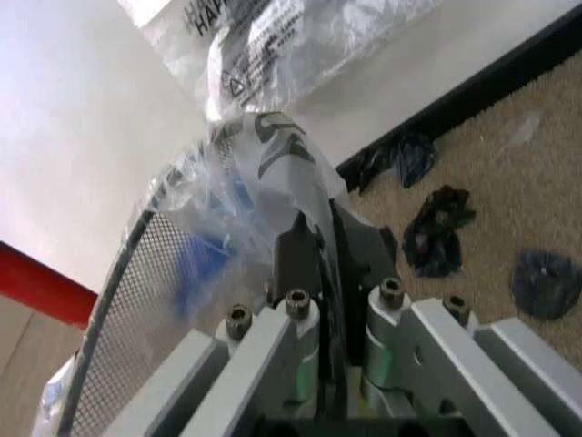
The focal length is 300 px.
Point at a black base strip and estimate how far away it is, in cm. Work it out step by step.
Pixel: (556, 41)
Edge pixels: (457, 85), (476, 113)
Size in pixels = sqrt((476 - 457)**2 + (113 - 85)**2) = 34 px
Actual size ~ 4.7 cm
Distance from the camera = focal length * actual size / size in pixels = 300 * 4.7 / 34 = 41.5 cm
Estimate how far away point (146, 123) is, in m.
0.47
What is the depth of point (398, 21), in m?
0.30
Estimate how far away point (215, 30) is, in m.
0.32
